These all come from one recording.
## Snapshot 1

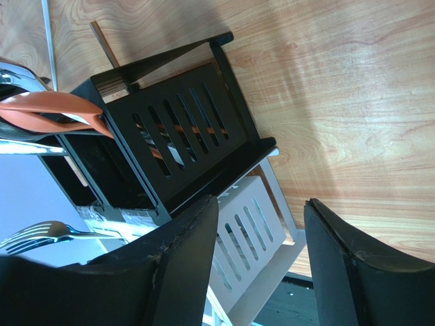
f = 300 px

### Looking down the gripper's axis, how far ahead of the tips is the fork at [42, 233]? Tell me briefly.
5.3 cm from the fingertips.

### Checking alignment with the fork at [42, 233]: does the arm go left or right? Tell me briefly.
Confirmed: left.

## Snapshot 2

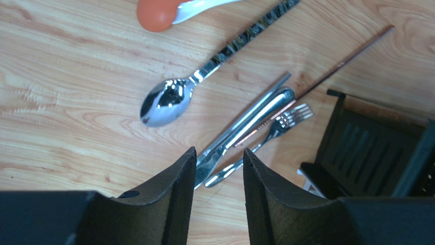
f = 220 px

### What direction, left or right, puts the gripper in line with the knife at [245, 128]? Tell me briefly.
Right.

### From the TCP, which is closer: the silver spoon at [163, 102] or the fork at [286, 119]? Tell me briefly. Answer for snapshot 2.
That would be the silver spoon.

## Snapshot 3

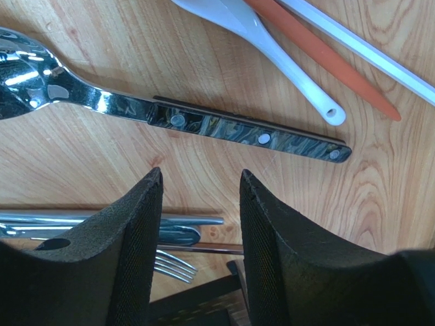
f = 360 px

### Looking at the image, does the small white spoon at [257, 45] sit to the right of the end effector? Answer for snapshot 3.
yes

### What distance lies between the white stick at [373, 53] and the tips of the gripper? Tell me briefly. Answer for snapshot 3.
About 9.8 cm.

